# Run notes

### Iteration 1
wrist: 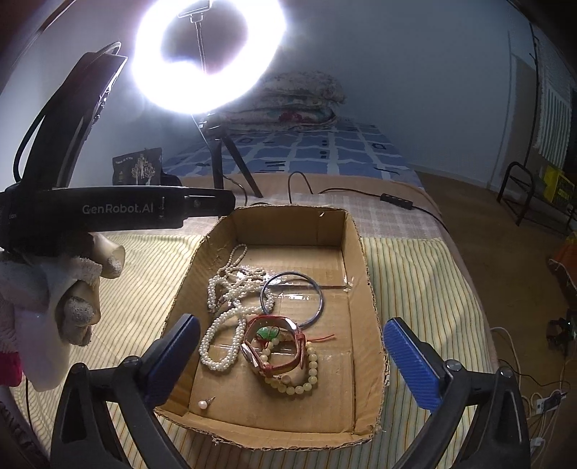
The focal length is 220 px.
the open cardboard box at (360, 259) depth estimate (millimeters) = 217

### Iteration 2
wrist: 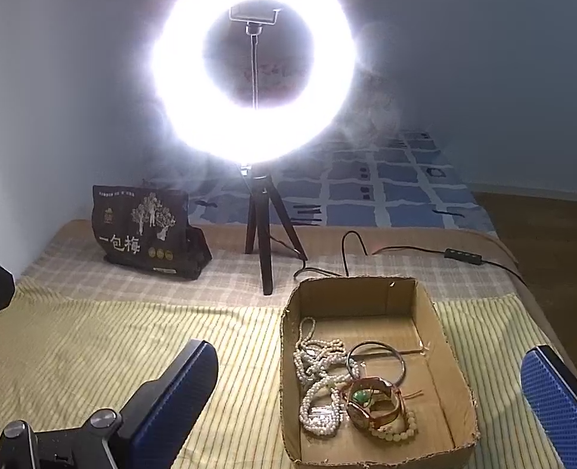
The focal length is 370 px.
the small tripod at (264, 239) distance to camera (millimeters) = 569
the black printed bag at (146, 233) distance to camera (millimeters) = 601
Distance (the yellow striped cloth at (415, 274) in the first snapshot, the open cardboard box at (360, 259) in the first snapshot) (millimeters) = 108
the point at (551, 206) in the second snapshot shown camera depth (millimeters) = 1573
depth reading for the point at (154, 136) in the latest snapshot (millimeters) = 1152
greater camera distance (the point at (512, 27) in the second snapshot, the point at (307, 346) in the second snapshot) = point at (512, 27) in the second snapshot
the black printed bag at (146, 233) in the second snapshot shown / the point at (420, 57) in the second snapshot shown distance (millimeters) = 1474
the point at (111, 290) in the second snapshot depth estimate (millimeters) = 581
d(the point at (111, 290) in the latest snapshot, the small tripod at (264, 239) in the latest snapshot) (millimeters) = 289
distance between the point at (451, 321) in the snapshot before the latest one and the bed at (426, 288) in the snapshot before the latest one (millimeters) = 56
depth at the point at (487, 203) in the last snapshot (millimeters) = 1643
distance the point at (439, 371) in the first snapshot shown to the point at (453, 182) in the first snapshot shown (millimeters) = 1881
